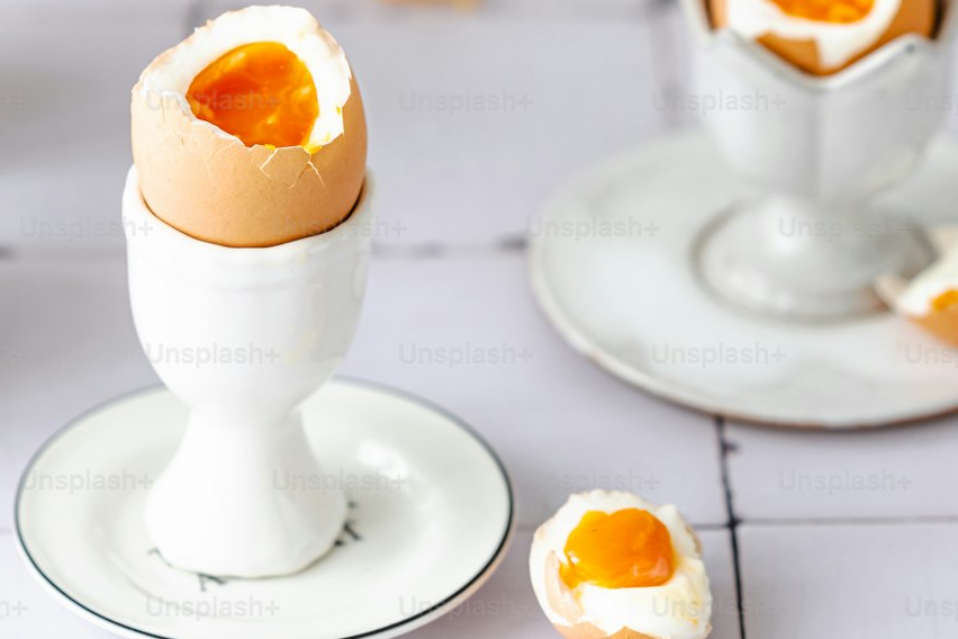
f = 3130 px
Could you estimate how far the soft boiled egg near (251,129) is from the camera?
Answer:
About 21.4 inches.
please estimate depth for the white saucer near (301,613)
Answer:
It's about 22.1 inches away.
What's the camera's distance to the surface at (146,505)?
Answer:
Its depth is about 23.0 inches.
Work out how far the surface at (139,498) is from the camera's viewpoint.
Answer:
Estimated at 23.1 inches.
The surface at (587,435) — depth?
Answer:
Roughly 24.2 inches.
